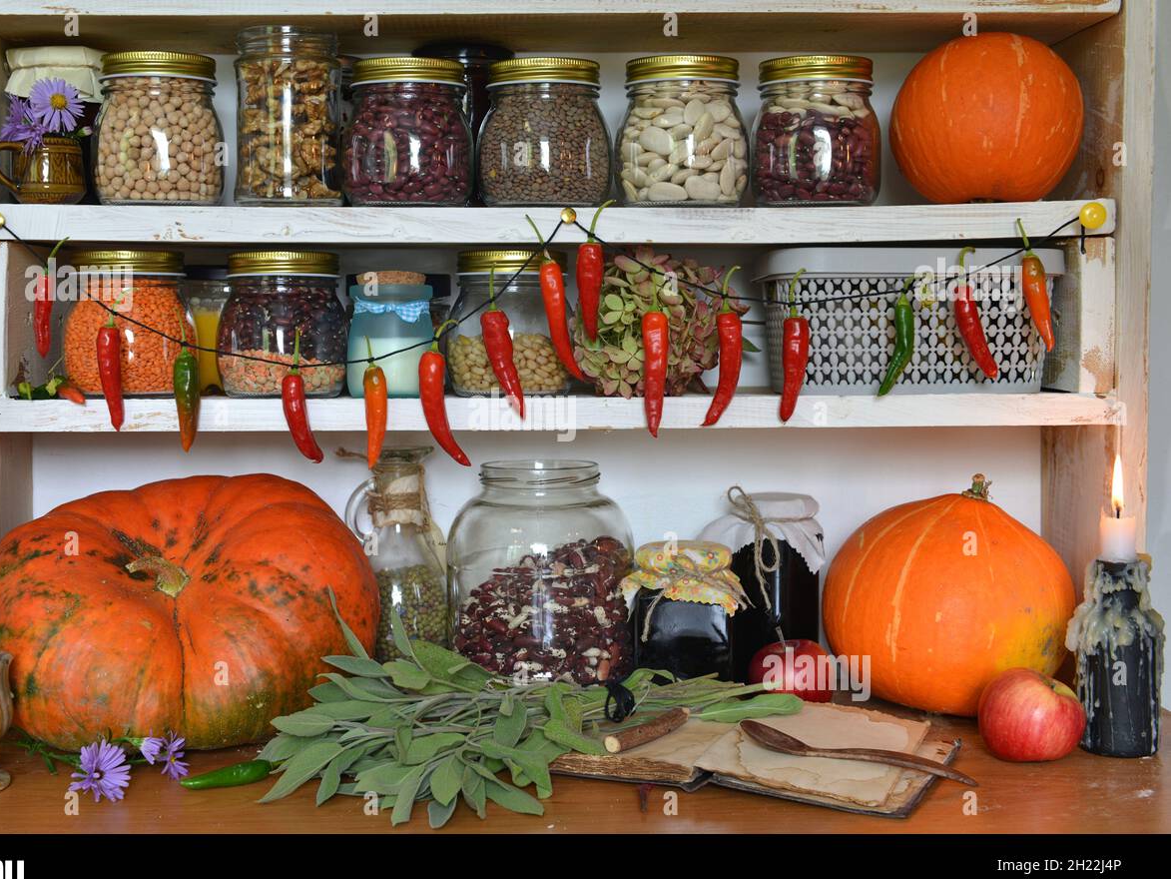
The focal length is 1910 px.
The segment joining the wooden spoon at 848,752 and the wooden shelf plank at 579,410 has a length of 0.3 meters.
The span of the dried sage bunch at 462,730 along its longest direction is 0.4 meters.
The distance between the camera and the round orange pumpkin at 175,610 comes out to 1.3 meters.
